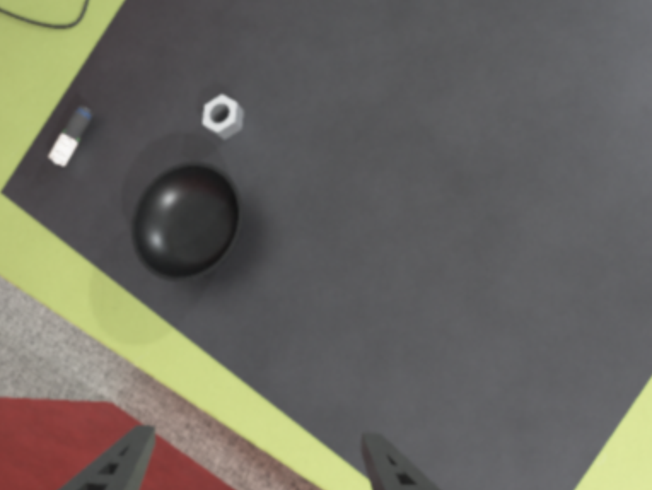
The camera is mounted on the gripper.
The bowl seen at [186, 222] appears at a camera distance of 0.447 m.
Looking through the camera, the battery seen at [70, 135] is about 0.487 m away.
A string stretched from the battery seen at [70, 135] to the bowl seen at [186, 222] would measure 0.133 m.
